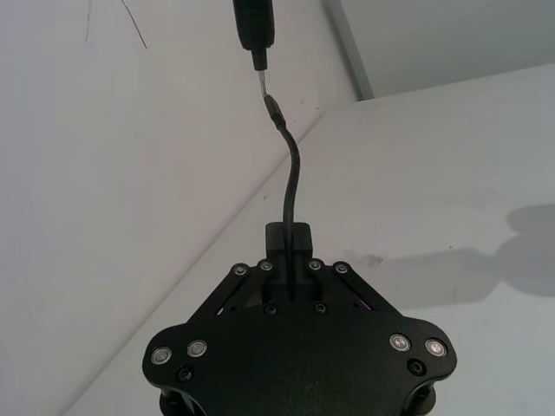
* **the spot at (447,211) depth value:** 0.444 m
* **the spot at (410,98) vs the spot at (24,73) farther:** the spot at (410,98)
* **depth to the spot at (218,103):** 0.587 m
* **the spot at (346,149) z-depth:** 0.703 m
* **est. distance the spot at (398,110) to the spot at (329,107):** 0.204 m
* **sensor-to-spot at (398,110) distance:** 0.775 m
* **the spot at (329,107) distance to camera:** 0.922 m
